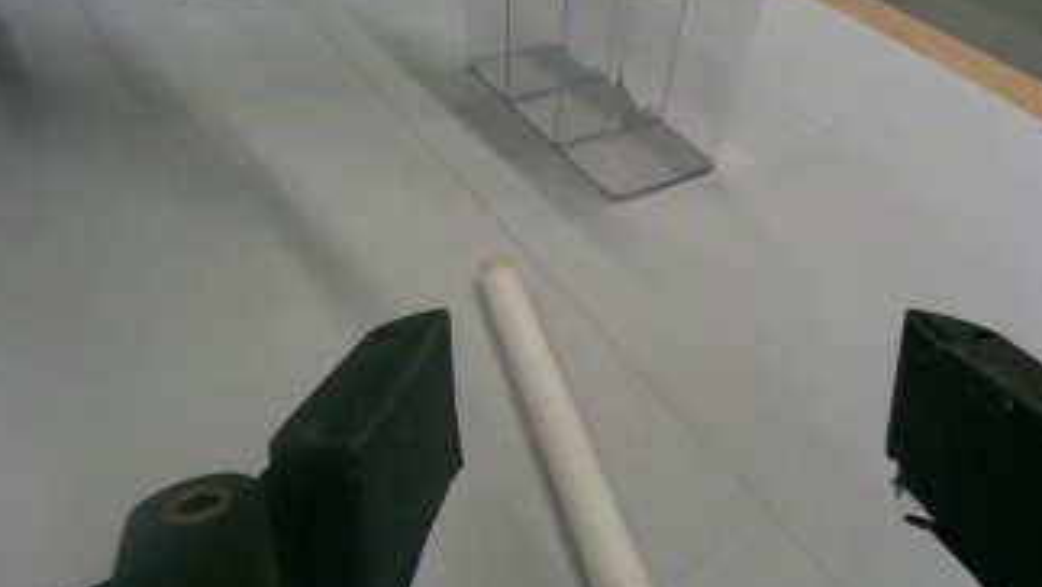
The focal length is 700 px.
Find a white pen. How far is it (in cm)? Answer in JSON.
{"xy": [566, 430], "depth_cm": 19.3}
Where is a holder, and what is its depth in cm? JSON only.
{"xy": [624, 43], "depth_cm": 23.4}
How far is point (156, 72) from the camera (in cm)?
30.8
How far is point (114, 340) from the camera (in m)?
0.21
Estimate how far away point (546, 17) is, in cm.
26.8
